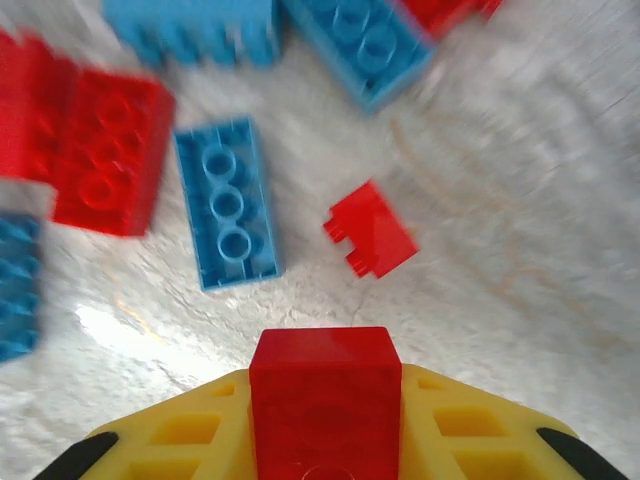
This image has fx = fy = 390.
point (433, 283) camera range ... 6.8 inches
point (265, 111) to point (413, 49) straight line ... 2.6 inches
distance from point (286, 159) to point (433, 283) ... 3.3 inches
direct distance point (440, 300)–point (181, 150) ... 4.9 inches
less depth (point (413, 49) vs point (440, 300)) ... Point (413, 49)
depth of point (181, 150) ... 5.9 inches
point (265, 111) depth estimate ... 6.8 inches
